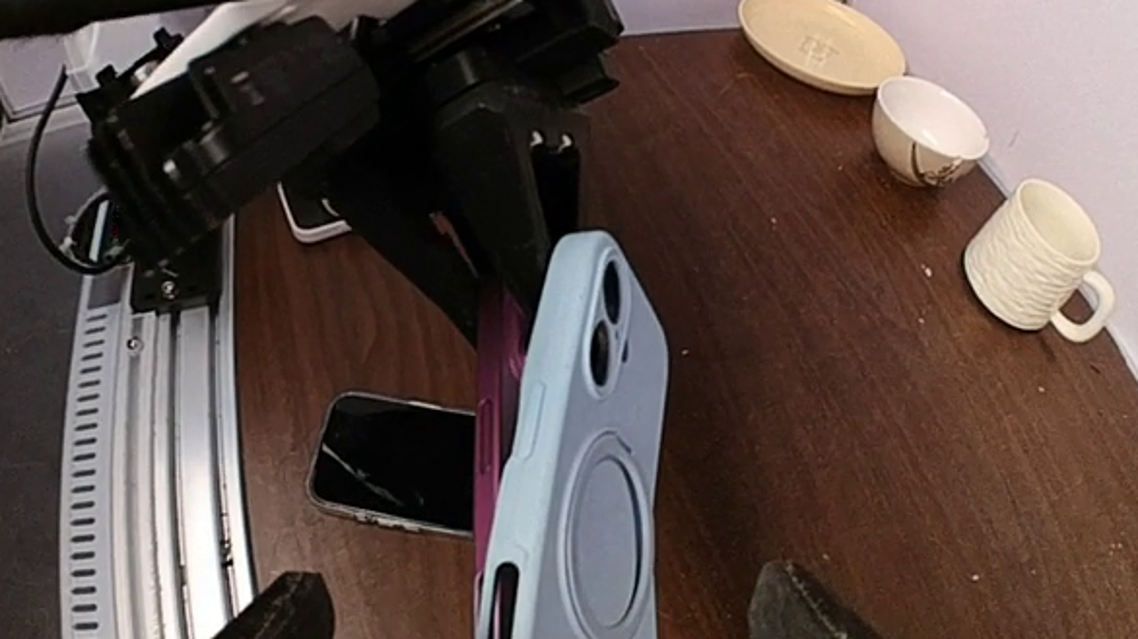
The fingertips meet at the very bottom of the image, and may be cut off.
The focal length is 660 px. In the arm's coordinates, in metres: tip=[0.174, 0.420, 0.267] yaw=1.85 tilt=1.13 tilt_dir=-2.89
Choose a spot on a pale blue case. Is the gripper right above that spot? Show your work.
Pale blue case: pixel (571, 525)
Going straight down, the gripper lands at: (535, 634)
Offset right in the image ≈ 0.008 m
Offset up in the image ≈ 0.025 m
Image right, in the arm's axes = (cos(yaw), sin(yaw)) = (cos(1.85), sin(1.85)) = (-0.276, 0.961)
Image up, in the arm's axes = (-sin(yaw), cos(yaw)) = (-0.961, -0.276)
Move = offset right * image right + offset up * image up = 0.008 * (-0.276, 0.961) + 0.025 * (-0.961, -0.276) = (-0.026, 0.001) m
Target = tip + move = (0.174, 0.420) + (-0.026, 0.001) = (0.148, 0.421) m
Distance to move = sqrt((-0.026)^2 + 0.001^2) = 0.026 m
Lined up (within 0.02 m)? 0.026 >= 0.02, so no
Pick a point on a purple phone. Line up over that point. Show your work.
Purple phone: pixel (503, 321)
Going straight down, the gripper lands at: (535, 634)
Offset right in the image ≈ -0.006 m
Offset up in the image ≈ 0.076 m
Image right, in the arm's axes = (cos(yaw), sin(yaw)) = (cos(1.85), sin(1.85)) = (-0.276, 0.961)
Image up, in the arm's axes = (-sin(yaw), cos(yaw)) = (-0.961, -0.276)
Move = offset right * image right + offset up * image up = -0.006 * (-0.276, 0.961) + 0.076 * (-0.961, -0.276) = (-0.071, -0.027) m
Target = tip + move = (0.174, 0.420) + (-0.071, -0.027) = (0.103, 0.393) m
Distance to move = sqrt((-0.071)^2 + (-0.027)^2) = 0.076 m
Lined up before moving (within 0.02 m)? 0.076 >= 0.02, so no
